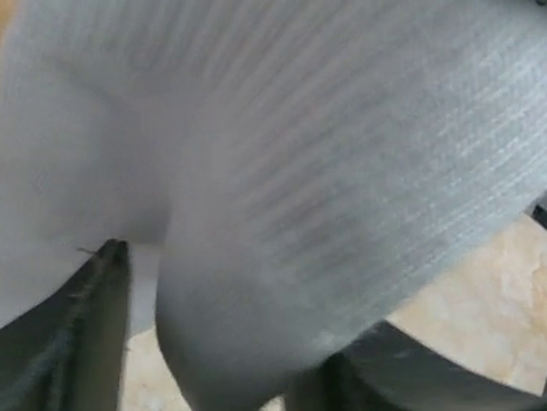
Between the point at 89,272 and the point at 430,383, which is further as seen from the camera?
the point at 89,272

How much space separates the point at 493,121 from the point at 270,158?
0.088 ft

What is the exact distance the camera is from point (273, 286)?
9.2cm

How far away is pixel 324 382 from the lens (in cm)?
8.9

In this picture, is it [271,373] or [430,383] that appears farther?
[271,373]

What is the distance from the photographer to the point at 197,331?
0.369 ft

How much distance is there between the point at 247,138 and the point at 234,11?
1.7 centimetres

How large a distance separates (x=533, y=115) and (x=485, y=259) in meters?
0.53

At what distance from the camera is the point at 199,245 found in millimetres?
105

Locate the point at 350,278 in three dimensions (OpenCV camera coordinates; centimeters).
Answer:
(0.9, 0.9, 8.4)

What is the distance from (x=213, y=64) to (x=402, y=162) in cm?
2.8

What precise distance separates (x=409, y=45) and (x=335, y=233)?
0.03 m

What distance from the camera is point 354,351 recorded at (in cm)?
8.9

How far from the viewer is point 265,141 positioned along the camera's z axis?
8.3 centimetres

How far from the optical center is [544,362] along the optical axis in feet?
1.79

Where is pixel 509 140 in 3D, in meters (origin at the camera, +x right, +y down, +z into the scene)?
(0.023, -0.007, 0.070)

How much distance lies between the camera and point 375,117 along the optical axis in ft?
0.24

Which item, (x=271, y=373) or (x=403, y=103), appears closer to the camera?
(x=403, y=103)

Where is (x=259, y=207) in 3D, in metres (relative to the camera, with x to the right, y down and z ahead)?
(-0.002, 0.000, 0.088)

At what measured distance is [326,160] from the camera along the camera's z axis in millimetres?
78

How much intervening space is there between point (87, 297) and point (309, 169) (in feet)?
0.15
